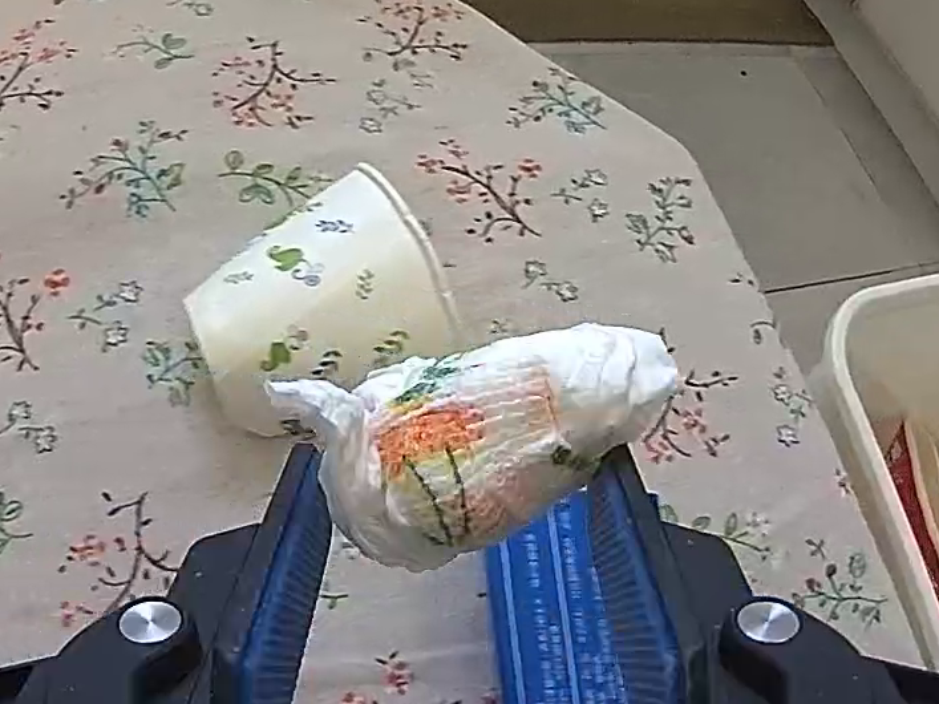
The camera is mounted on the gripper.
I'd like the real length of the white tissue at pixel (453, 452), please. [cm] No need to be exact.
5
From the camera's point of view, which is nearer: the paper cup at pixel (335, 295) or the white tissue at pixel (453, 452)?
white tissue
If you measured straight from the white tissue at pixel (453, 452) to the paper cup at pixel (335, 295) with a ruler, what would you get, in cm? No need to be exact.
16
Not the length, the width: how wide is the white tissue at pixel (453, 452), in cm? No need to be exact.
3
